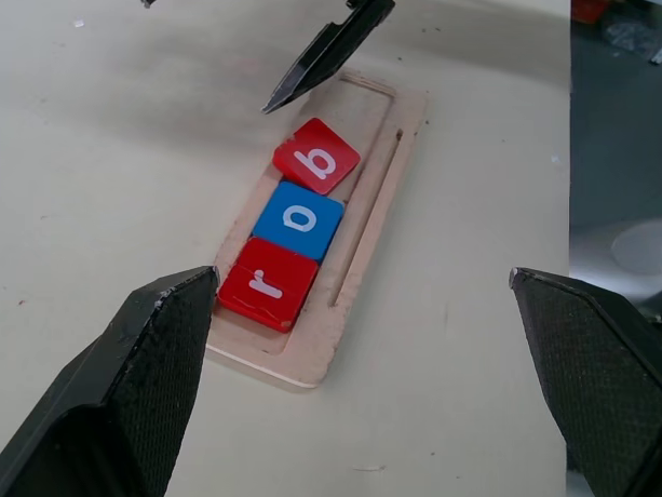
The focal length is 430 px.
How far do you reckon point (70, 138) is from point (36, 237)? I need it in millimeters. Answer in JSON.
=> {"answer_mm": 50}
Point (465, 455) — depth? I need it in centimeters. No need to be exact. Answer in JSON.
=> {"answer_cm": 15}
